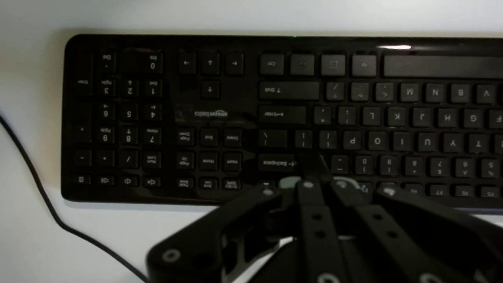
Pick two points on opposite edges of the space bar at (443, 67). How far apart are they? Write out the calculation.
Physical size ≈ 1.6 cm
Opposite edges: (443, 56), (443, 77)
Size in pixels = 77 − 56 = 21 px
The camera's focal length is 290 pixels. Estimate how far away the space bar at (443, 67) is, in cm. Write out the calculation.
Depth = focal length × physical size / size in pixels = 290 × 1.6 / 21 = 22.1 cm
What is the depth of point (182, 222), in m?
0.258
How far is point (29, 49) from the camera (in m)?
0.249
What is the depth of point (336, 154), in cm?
22.6
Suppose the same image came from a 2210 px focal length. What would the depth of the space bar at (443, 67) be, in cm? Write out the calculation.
Depth = focal length × physical size / size in pixels = 2210 × 1.6 / 21 = 168.4 cm
